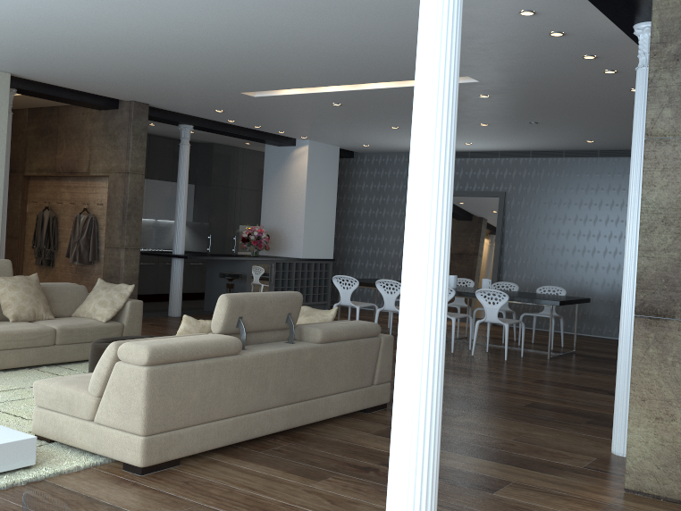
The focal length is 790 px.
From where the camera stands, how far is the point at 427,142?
9.26 ft

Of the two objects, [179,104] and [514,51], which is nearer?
[514,51]

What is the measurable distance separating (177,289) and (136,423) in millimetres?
7801

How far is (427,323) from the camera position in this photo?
283 cm

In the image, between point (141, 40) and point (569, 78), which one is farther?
point (569, 78)

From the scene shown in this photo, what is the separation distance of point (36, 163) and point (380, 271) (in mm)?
6386

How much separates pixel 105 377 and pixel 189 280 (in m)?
10.4

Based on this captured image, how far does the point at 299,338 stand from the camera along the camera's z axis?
565 cm

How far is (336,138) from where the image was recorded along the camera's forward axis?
43.7 ft

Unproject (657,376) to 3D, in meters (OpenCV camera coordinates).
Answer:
(1.76, 0.67, 4.40)

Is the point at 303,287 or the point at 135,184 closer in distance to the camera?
the point at 135,184

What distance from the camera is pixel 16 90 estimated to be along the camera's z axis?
31.5 feet

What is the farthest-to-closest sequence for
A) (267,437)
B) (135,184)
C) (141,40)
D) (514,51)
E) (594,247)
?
1. (594,247)
2. (135,184)
3. (141,40)
4. (514,51)
5. (267,437)

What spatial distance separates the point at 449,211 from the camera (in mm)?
2859

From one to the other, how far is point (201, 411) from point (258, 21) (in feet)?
10.4

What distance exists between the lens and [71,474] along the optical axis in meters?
4.26

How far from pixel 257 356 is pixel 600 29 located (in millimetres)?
3464

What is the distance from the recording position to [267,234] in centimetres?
1331

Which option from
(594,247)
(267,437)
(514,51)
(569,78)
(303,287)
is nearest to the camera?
(267,437)

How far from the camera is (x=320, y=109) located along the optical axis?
1031cm

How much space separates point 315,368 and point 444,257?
2810 mm

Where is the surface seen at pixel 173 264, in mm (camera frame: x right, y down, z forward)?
(-2508, 139, 11973)

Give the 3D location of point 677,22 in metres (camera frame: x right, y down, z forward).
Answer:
(1.88, -1.30, 4.36)
